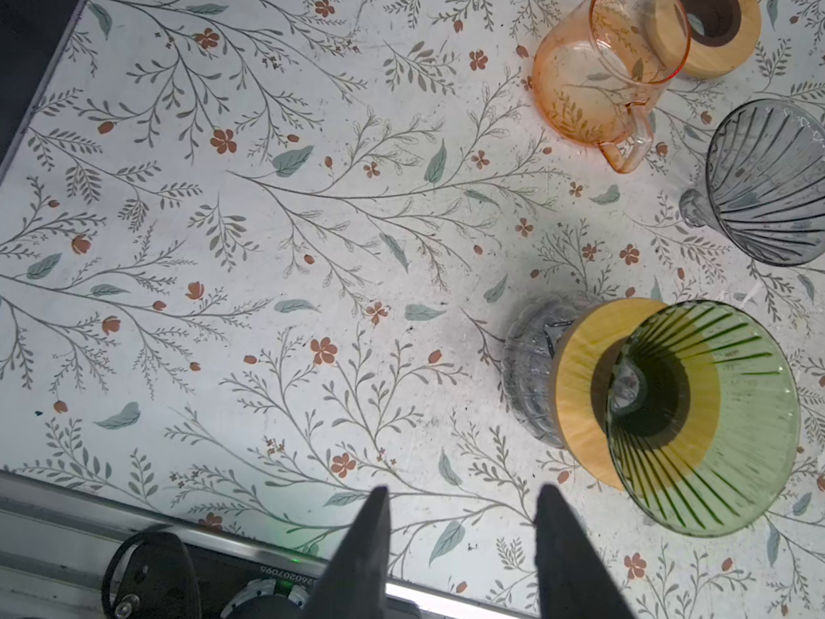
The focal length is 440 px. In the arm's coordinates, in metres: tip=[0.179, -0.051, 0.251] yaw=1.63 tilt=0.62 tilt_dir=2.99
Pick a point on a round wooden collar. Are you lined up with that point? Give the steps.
Round wooden collar: at (581, 392)
Where the gripper would land if lowered vertically: (408, 379)
Error right in the image ≈ 0.088 m
Error up in the image ≈ 0.004 m
Image right, in the arm's axes = (cos(yaw), sin(yaw)) = (cos(1.63), sin(1.63)) = (-0.059, 0.998)
Image up, in the arm's axes = (-sin(yaw), cos(yaw)) = (-0.998, -0.059)
Move = error right × image right + error up × image up = 0.088 × (-0.059, 0.998) + 0.004 × (-0.998, -0.059) = (-0.009, 0.088) m
Target = tip + move = (0.179, -0.051) + (-0.009, 0.088) = (0.170, 0.037) m
Distance to move = √((-0.009)² + 0.088²) = 0.088 m
Lined up (within 0.02 m)? 0.088 ≥ 0.02, so no
